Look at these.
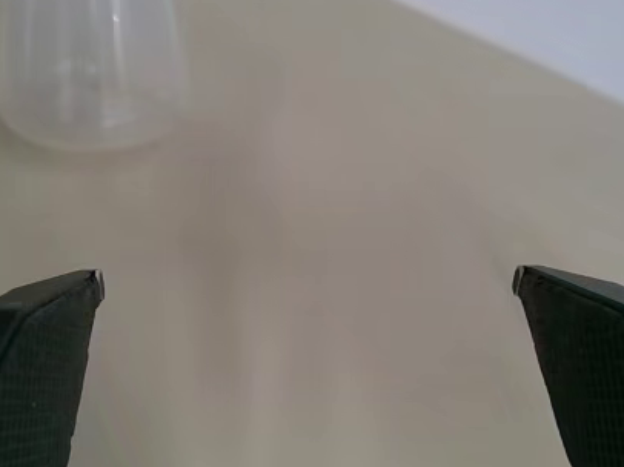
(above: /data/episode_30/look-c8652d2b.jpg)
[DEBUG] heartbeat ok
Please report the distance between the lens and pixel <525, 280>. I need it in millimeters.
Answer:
103 mm
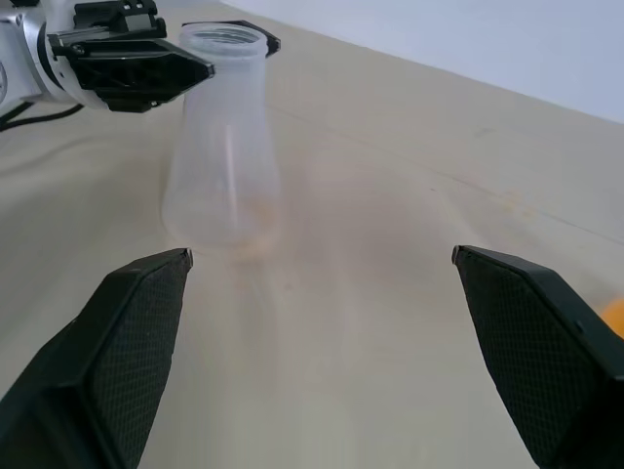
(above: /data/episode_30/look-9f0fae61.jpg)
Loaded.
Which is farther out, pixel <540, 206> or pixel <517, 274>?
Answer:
pixel <540, 206>
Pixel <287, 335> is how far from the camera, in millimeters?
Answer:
220 mm
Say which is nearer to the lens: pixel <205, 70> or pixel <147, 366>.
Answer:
pixel <147, 366>
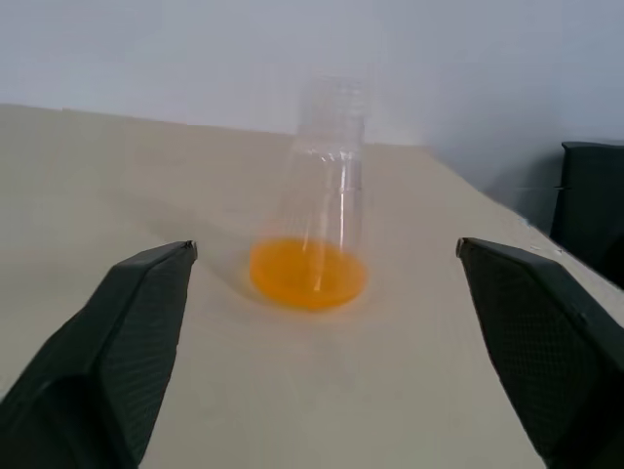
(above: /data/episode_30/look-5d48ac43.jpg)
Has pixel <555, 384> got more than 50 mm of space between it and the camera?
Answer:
yes
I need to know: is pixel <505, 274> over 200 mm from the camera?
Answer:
no
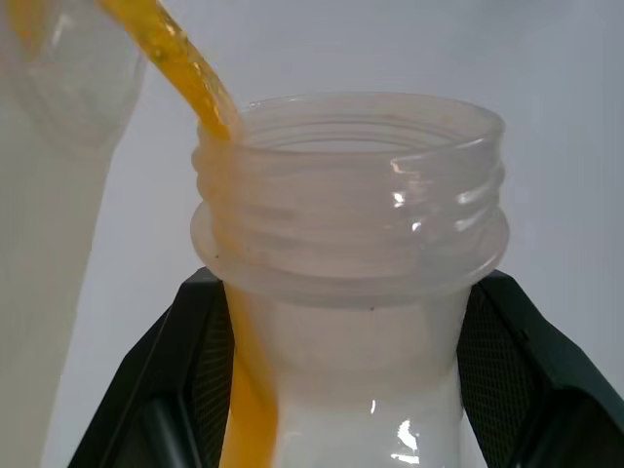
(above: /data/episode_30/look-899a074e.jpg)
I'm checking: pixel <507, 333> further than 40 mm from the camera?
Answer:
yes
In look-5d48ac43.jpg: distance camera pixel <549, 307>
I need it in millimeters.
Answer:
66 mm
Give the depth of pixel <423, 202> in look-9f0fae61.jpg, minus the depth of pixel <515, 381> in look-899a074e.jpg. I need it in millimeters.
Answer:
276 mm
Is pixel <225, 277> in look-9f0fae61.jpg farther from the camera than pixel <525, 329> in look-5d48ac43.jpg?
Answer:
yes
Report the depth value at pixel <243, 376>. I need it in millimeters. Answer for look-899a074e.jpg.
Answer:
83 mm
